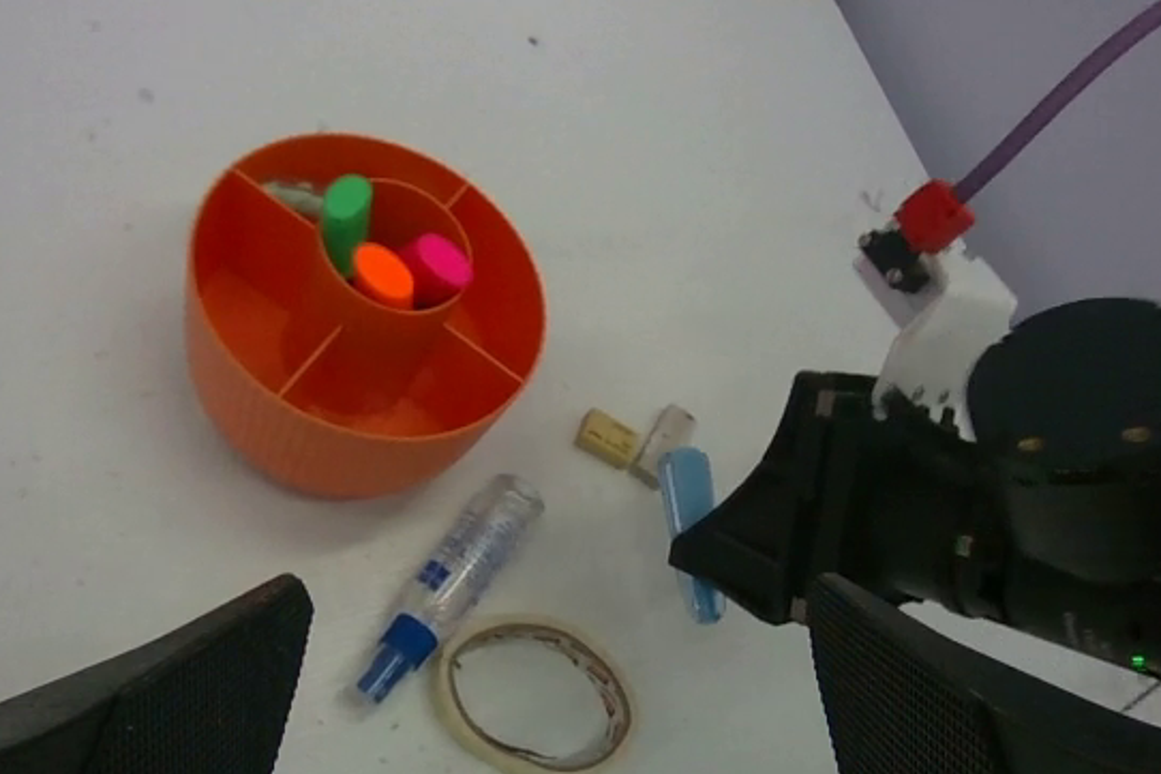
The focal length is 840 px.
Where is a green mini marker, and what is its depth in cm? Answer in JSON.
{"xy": [345, 224], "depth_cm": 30.6}
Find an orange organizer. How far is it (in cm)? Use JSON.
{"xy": [350, 395], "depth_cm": 37.1}
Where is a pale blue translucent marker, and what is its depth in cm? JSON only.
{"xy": [682, 470], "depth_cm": 40.3}
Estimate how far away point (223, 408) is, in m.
0.34
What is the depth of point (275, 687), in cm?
13.6
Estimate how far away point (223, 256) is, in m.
0.36
